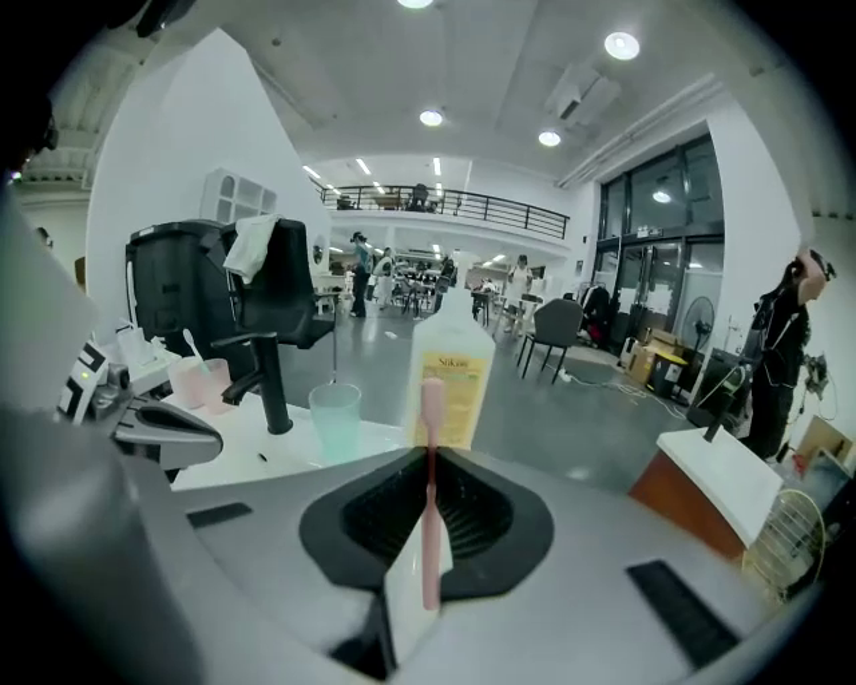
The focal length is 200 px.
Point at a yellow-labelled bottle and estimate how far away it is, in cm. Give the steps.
Pixel: (452, 375)
Edges: (410, 363), (490, 372)
Size in the image = sqrt((490 - 410)^2 + (372 - 363)^2) = 81 px
Actual size: about 9.1 cm
Depth = focal length * actual size / size in the image = 200 * 9.1 / 81 = 22.5 cm
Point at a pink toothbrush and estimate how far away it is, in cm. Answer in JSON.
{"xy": [432, 480], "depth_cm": 10.2}
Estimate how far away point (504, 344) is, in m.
3.132
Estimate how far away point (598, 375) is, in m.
2.345
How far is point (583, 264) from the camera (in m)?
4.351
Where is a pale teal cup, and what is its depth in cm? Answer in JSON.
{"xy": [335, 418], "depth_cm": 25.5}
